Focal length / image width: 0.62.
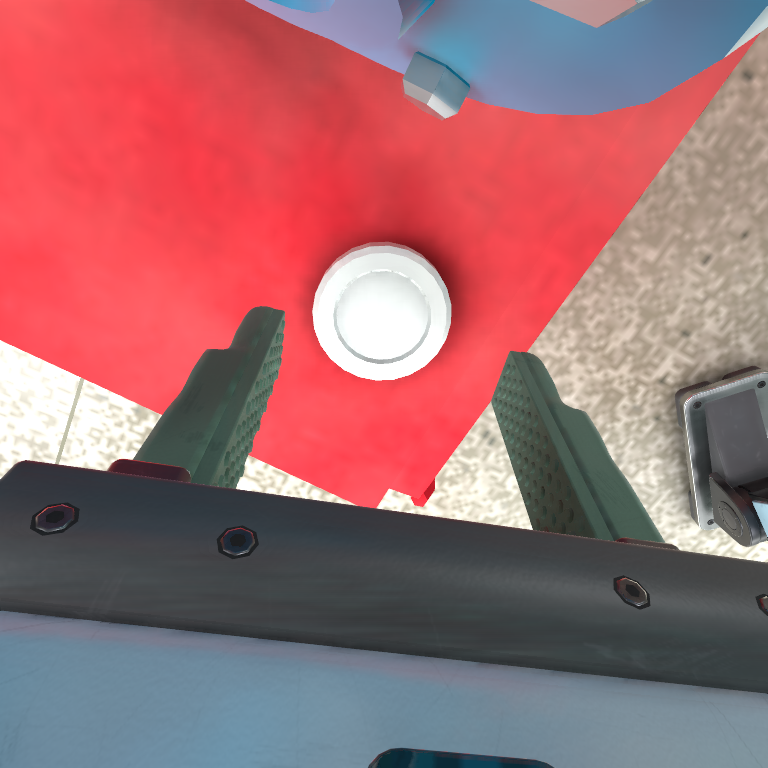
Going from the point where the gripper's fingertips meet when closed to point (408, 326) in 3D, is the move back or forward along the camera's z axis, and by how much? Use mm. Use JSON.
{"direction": "forward", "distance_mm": 20}

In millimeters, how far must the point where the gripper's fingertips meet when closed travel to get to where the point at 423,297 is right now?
29

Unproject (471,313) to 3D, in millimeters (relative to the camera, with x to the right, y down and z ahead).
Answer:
(33, -26, 181)

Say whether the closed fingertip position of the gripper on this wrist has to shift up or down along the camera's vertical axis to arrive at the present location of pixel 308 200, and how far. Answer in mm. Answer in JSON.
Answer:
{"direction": "up", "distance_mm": 53}

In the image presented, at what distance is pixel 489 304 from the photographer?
7.06 inches

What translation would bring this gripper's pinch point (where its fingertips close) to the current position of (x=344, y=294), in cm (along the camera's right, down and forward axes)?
(-1.7, -2.3, 1.5)

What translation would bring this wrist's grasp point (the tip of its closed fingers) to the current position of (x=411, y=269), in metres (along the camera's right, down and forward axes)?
(0.006, -0.030, 0.010)

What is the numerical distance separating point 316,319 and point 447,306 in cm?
4.6

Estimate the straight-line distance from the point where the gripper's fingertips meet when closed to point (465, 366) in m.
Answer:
0.047

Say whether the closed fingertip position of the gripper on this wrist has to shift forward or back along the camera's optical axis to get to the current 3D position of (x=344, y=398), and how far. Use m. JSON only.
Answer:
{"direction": "forward", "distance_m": 0.041}

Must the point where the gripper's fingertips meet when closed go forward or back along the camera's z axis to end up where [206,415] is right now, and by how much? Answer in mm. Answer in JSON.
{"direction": "back", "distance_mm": 57}

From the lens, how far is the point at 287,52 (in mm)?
146

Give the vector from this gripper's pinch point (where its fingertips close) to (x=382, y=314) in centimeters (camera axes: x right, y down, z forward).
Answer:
(-0.4, -1.6, 1.8)

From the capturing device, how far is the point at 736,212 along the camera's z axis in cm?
45.7

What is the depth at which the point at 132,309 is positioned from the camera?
6.96 inches

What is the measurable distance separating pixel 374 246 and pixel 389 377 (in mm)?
47

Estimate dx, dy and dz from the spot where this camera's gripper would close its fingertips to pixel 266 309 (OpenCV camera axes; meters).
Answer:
(-0.037, -0.013, -0.013)

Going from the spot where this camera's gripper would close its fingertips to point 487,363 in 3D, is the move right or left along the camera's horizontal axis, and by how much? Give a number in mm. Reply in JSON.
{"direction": "right", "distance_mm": 37}

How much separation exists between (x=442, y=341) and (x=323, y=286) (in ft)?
0.151

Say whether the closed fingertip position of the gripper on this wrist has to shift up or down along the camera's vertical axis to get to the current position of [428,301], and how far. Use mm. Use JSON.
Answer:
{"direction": "up", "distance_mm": 20}
